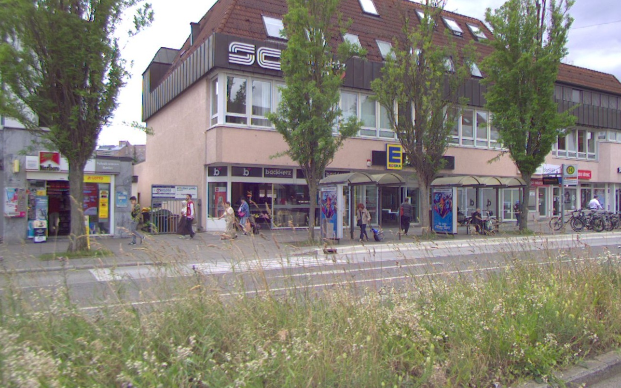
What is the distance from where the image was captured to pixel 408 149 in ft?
69.5

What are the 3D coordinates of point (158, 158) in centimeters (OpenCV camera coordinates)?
(-1000, -225, 3107)

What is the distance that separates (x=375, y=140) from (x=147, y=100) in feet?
54.9

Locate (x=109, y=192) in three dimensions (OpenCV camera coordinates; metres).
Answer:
(-8.19, -0.05, 19.22)

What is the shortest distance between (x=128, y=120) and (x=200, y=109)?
7.29m

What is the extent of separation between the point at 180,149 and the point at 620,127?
1367 inches

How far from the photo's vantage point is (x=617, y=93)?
41133 millimetres

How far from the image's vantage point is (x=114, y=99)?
1453 cm

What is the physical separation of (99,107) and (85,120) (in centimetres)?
57

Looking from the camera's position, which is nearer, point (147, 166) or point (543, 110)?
point (543, 110)

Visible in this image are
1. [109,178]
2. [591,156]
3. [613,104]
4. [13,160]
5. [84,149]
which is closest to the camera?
[84,149]

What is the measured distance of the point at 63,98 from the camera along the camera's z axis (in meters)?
13.7

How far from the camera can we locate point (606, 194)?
3879cm

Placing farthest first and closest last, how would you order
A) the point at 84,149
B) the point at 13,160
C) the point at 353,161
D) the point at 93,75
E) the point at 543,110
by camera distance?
the point at 353,161, the point at 543,110, the point at 13,160, the point at 84,149, the point at 93,75

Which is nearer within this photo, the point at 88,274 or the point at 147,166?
the point at 88,274

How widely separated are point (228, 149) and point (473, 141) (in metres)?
16.0

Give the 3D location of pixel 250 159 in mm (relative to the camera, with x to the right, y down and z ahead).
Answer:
(-2892, -1577, 22724)

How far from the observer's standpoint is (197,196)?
23.0 metres

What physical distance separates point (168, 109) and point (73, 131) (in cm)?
1516

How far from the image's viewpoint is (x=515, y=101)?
24.7m

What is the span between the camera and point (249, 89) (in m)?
22.1

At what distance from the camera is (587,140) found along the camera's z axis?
38.4 meters

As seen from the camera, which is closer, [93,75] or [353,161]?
[93,75]
